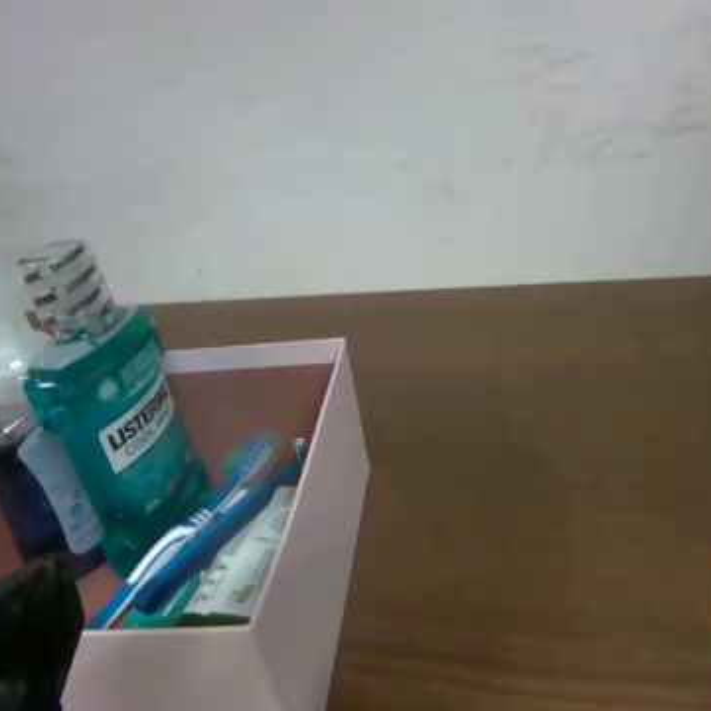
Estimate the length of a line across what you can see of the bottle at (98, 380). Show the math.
Actual span ≈ 15.5 cm
Edge pixels: (49, 245), (156, 538)
Apparent span = √((156 - 49)² + (538 - 245)²) = 312 px
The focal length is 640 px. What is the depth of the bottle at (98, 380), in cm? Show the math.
Depth = focal length × actual span / apparent span = 640 × 15.5 / 312 = 31.8 cm
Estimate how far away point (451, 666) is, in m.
0.276
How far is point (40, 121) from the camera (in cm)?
62.8
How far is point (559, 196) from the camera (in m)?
0.575
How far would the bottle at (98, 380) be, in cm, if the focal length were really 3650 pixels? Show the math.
Depth = focal length × actual span / apparent span = 3650 × 15.5 / 312 = 181.3 cm
